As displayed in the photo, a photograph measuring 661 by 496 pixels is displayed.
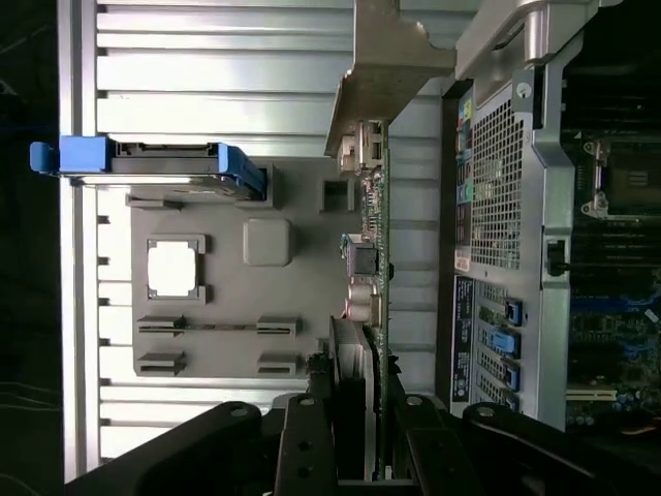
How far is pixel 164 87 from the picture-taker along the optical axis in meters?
0.389

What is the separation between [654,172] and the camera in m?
0.368

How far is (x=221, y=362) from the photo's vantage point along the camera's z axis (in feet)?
1.287

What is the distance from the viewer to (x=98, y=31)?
39.0 centimetres

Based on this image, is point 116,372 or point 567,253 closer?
point 567,253

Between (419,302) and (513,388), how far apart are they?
0.498ft

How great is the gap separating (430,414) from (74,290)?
40.1cm

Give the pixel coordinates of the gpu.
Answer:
(376, 239)

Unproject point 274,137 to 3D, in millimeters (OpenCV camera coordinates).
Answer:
(-53, -110, 390)

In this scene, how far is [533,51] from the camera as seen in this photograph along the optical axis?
228 millimetres

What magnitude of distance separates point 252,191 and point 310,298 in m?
0.124

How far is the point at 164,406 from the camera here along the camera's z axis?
403 mm

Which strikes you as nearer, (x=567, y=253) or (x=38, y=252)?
(x=567, y=253)

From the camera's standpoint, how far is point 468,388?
37.9 cm

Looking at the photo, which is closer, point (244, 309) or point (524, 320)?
point (524, 320)

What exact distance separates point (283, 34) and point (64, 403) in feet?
1.391

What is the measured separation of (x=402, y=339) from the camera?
0.397m

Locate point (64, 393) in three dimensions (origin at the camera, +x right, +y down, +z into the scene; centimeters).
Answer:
(-26.7, 14.1, 40.5)
